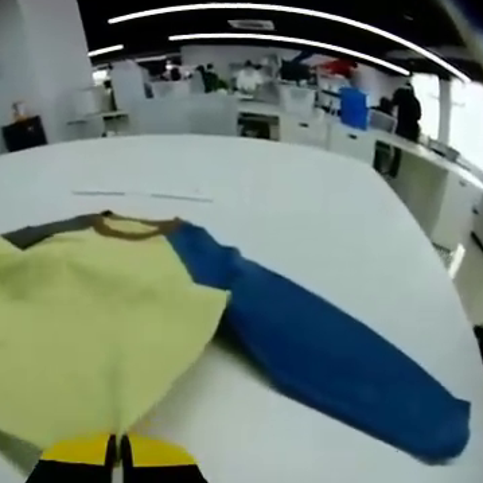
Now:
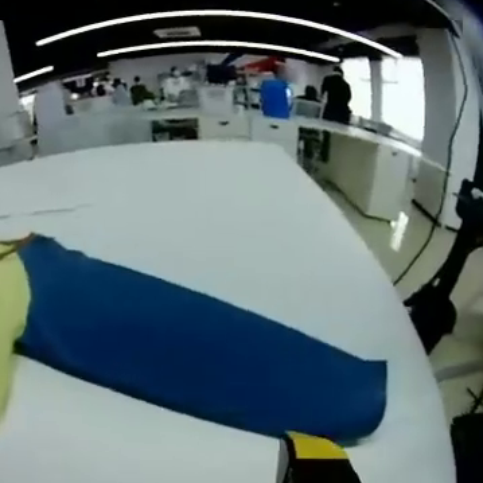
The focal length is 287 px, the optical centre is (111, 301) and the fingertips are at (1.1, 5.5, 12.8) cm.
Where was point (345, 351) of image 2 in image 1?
[443, 387]
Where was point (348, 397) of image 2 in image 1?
[441, 423]
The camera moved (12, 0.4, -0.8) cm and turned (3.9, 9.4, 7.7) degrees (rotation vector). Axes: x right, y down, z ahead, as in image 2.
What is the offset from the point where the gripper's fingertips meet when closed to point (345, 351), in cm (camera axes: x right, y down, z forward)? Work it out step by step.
Same point in image 1: (443, 387)
Lens distortion: too large to triangulate
Estimated depth ≈ 16.9 cm
Right of the camera ≈ 18.5 cm
Down from the camera ≈ 4.0 cm
From the fingertips = (right, down, depth) − fingertips = (18.5, 4.0, 16.9) − (1.1, 5.5, 12.8) = (17.4, -1.5, 4.1) cm
Between the fingers? no
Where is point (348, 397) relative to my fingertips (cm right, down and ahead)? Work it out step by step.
Same point in image 1: (441, 423)
Lens distortion: too large to triangulate
Estimated depth ≈ 14.2 cm
Right of the camera ≈ 16.8 cm
Down from the camera ≈ 6.8 cm
From the fingertips = (right, down, depth) − fingertips = (16.8, 6.8, 14.2) − (1.1, 5.5, 12.8) = (15.7, 1.3, 1.4) cm
Between the fingers? no
